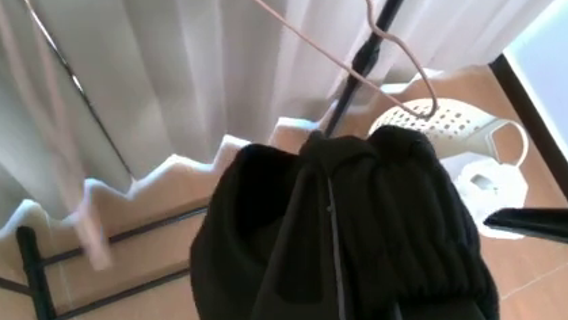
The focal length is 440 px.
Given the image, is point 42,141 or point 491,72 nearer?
point 42,141

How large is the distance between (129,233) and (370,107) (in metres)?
0.908

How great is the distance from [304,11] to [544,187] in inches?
44.97

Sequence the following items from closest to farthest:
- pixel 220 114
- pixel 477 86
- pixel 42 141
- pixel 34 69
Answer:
pixel 34 69
pixel 42 141
pixel 220 114
pixel 477 86

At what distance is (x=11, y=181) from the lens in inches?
43.36

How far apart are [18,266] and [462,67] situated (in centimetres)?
160.5

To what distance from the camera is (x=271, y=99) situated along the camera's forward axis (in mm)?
1227

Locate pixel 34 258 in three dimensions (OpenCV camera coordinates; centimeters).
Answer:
(-69.9, 27.7, 127.7)

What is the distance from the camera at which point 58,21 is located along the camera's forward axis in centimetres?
72.9

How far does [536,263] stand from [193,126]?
120.2cm

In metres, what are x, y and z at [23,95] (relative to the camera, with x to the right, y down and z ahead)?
(-0.498, -0.122, 0.893)

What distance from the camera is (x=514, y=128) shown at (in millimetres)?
1229

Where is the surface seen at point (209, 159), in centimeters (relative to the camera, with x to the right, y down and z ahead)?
(-23.5, -0.2, 143.6)

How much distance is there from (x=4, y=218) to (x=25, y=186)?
0.903 feet

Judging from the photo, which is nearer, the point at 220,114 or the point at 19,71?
the point at 19,71

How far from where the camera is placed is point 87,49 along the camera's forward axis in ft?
2.679

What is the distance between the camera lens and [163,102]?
114.1 centimetres

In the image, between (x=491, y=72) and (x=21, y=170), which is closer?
(x=21, y=170)

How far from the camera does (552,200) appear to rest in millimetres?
1553

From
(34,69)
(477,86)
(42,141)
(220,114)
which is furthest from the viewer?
(477,86)

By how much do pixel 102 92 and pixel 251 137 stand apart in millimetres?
566

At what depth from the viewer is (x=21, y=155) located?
1020mm

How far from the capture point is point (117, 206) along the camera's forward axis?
1.379m
